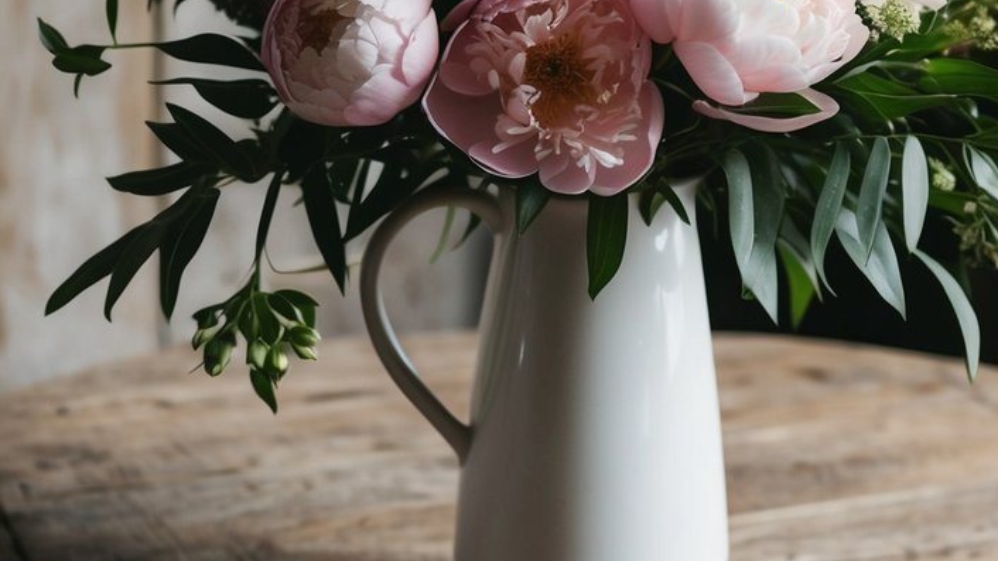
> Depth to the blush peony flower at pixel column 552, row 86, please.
approximately 1.09 metres
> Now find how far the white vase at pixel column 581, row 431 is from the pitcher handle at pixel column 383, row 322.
approximately 0.11 metres
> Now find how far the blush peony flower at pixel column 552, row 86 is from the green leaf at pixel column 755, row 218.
approximately 0.12 metres
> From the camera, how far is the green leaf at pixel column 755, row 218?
approximately 1.15 metres
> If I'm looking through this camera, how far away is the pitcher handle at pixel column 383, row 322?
approximately 1.23 metres
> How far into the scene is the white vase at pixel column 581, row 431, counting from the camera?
approximately 1.20 metres
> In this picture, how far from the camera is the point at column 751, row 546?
approximately 1.36 metres
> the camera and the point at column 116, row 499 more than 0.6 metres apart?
yes
